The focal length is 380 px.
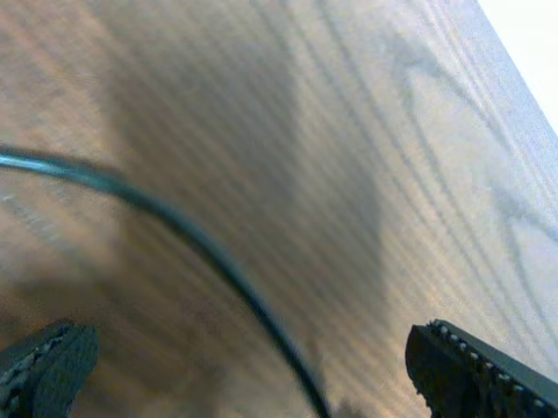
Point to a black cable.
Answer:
(191, 237)

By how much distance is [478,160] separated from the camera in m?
0.224

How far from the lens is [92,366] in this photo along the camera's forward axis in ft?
0.317

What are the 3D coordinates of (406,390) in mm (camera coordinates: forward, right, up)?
(166, 54, -78)

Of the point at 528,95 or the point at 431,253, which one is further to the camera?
the point at 528,95

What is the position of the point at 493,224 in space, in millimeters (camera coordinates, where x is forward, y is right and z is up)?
(225, 123, -9)

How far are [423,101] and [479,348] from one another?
150mm

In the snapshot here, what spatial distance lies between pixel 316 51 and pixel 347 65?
1.7 centimetres

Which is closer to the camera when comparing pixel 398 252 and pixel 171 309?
pixel 171 309

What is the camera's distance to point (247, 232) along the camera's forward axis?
130mm

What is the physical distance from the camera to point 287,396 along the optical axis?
0.131 m

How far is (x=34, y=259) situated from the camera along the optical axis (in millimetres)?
92

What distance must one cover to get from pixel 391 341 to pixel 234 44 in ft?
0.445

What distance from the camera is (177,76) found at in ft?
0.399

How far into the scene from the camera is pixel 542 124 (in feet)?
0.926

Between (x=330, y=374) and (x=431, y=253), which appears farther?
(x=431, y=253)

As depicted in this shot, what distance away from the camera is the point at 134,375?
103mm

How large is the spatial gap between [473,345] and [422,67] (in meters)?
0.164
